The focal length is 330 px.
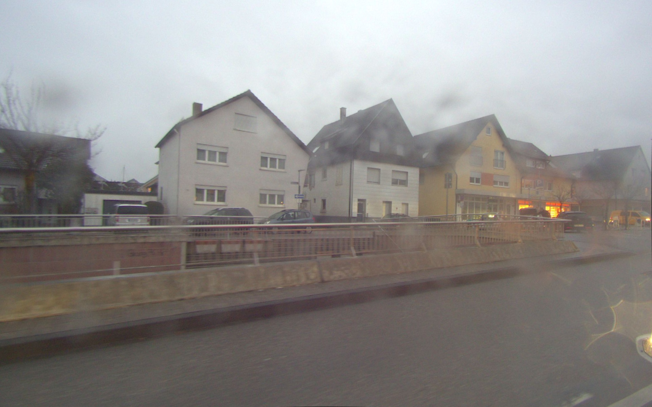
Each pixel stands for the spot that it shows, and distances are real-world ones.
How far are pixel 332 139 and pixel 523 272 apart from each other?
1165 inches

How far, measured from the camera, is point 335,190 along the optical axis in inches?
1353

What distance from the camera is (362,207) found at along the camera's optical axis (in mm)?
32972

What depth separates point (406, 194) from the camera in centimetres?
3551

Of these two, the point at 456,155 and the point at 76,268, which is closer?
the point at 76,268

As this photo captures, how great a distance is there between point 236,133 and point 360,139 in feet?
40.4

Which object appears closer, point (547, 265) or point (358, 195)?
point (547, 265)

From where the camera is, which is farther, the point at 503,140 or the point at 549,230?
the point at 503,140

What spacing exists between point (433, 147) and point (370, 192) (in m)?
13.8

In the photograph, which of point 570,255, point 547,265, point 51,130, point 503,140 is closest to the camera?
point 547,265

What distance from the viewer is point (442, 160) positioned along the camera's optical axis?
37954 mm

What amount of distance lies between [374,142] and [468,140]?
12.0 m

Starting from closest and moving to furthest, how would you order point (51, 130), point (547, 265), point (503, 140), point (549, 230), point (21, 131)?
point (547, 265), point (549, 230), point (51, 130), point (21, 131), point (503, 140)

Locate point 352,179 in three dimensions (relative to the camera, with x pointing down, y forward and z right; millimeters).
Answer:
(-2403, 32007, 2295)

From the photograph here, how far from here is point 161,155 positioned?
29223 mm

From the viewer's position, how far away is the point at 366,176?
109 feet

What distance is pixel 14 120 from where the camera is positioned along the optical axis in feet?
40.2

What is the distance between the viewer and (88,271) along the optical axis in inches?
438

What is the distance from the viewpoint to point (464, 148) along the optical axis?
124 feet

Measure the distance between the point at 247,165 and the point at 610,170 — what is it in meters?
59.3

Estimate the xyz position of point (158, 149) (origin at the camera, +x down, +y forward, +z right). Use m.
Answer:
(-4.91, 30.21, -15.34)

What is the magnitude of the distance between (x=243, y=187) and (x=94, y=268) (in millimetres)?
14508

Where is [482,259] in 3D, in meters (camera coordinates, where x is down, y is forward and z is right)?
(1.30, 8.50, 3.91)
